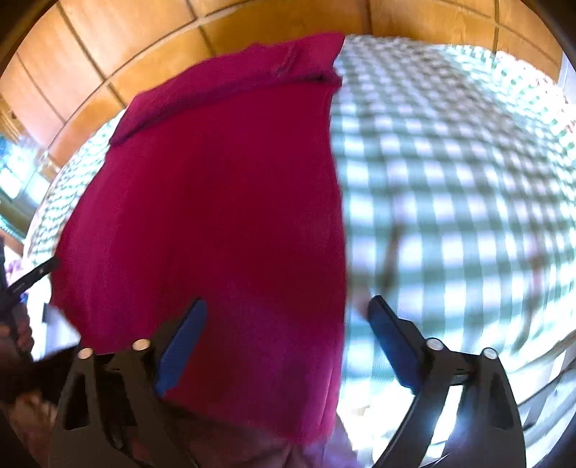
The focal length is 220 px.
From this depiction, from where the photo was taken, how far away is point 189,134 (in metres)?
0.222

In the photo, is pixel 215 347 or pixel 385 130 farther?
pixel 385 130

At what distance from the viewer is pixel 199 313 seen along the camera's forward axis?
0.345ft

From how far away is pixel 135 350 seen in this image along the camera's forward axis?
0.204ft

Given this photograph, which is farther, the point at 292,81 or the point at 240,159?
the point at 292,81

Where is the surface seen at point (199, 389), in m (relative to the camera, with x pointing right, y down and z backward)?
(-0.052, 0.088, -0.103)

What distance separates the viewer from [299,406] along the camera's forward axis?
0.093 meters

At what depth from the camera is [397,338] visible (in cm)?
7.9

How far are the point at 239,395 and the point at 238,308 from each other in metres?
0.052

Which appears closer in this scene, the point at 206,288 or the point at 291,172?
the point at 206,288

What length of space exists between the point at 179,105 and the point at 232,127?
13.8 cm

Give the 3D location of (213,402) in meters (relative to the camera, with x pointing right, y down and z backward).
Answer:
(-0.043, 0.094, -0.099)

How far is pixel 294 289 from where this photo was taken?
4.70 inches

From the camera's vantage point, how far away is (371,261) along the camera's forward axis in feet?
0.407

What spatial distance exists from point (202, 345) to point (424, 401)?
0.379ft

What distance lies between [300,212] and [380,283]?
0.213ft

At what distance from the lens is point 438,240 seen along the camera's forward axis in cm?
11.8
